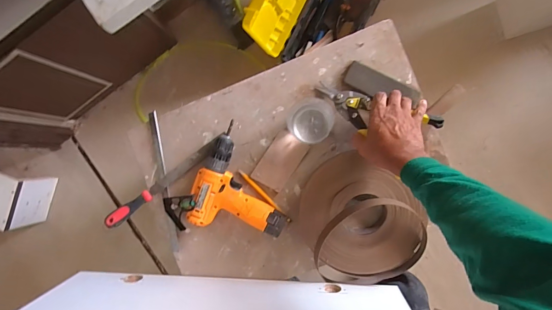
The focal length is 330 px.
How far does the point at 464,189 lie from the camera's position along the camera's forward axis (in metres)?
0.383

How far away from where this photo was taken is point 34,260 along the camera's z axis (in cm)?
135.8

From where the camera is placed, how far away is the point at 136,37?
1.091 meters

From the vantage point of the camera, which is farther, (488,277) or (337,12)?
(337,12)

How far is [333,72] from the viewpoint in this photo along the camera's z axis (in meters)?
0.670

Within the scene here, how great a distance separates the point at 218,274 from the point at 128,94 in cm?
83.0

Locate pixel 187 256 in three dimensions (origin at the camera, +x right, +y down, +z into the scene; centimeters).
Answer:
(-18.9, 21.8, 70.2)

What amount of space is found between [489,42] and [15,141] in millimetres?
1598

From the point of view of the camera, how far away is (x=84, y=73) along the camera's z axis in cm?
103.4

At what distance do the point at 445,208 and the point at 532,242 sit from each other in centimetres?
10.3

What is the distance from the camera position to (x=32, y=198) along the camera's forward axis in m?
1.169

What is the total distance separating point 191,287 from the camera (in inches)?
26.44

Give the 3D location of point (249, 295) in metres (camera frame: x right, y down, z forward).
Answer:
(-0.053, 0.280, 0.651)

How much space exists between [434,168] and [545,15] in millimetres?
929

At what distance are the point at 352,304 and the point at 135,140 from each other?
0.544 m

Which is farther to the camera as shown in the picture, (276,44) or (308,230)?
(276,44)

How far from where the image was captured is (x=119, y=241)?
1.285 metres

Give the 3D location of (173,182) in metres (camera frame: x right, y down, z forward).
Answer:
(-0.215, 0.059, 0.691)

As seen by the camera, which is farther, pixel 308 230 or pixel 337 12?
pixel 337 12

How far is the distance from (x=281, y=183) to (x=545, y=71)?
1050 millimetres

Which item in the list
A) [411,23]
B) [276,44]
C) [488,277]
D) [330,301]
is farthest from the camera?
[411,23]

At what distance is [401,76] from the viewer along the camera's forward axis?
652mm

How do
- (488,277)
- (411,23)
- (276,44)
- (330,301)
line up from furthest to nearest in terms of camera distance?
(411,23) > (276,44) > (330,301) > (488,277)
